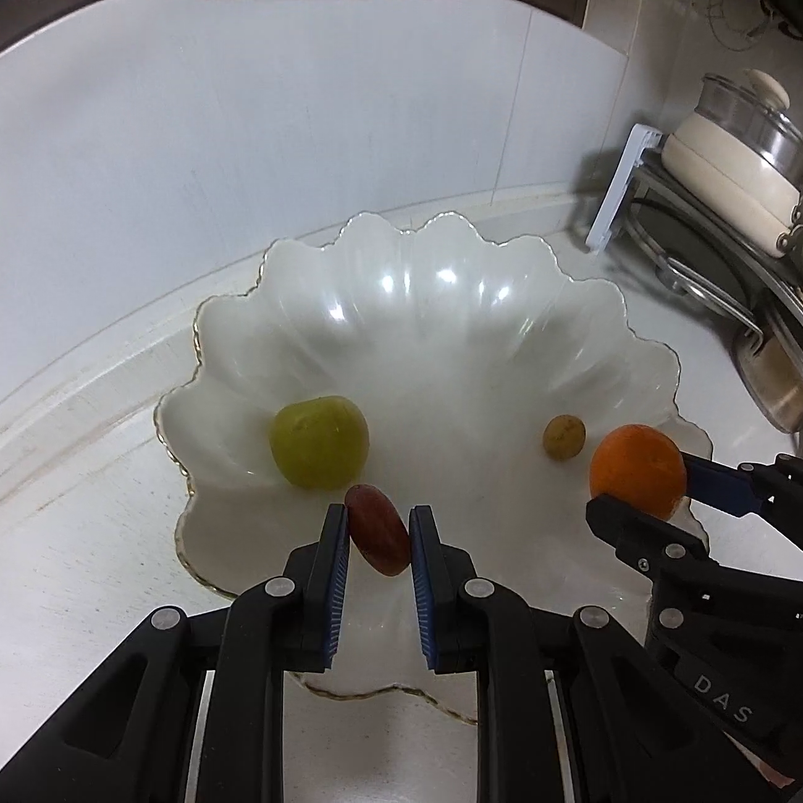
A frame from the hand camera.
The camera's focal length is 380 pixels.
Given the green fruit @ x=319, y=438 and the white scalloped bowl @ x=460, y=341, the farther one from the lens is the white scalloped bowl.
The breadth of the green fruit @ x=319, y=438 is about 4.7 centimetres.
